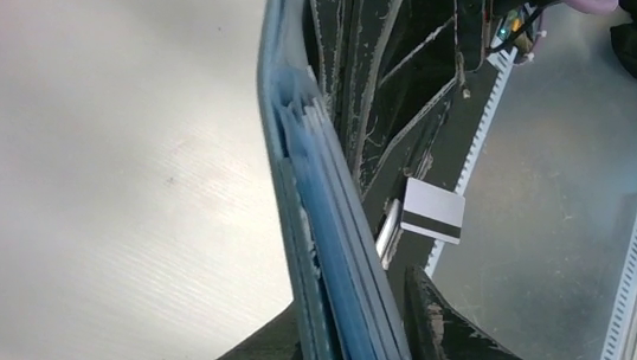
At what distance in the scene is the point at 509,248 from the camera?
1.935 ft

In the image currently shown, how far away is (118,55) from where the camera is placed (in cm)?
40.7

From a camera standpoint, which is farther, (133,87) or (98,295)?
(133,87)

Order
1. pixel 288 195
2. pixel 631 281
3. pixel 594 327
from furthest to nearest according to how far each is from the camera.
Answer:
pixel 631 281 > pixel 594 327 > pixel 288 195

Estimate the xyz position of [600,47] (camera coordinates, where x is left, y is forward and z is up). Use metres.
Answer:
(-0.421, 0.730, 0.198)

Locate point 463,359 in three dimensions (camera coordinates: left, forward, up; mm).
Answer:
(-23, 78, -29)

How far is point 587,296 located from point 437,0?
0.621m

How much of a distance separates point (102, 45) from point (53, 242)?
14.7 centimetres

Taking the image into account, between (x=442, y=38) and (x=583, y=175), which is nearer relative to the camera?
(x=442, y=38)

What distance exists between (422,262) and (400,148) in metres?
0.120

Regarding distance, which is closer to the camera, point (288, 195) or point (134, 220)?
point (288, 195)

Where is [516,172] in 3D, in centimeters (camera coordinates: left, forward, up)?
(-24.5, 61.0, 1.0)

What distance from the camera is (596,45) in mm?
724

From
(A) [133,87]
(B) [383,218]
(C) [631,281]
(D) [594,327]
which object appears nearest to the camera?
(A) [133,87]

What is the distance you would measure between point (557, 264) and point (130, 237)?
20.13 inches

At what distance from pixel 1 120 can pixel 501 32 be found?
518mm

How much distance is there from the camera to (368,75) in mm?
151

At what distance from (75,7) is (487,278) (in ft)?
1.538

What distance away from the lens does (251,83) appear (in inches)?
17.94

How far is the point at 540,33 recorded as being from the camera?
651 millimetres

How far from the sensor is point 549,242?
2.061 ft

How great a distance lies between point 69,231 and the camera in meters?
0.377

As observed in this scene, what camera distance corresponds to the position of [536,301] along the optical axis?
23.82 inches
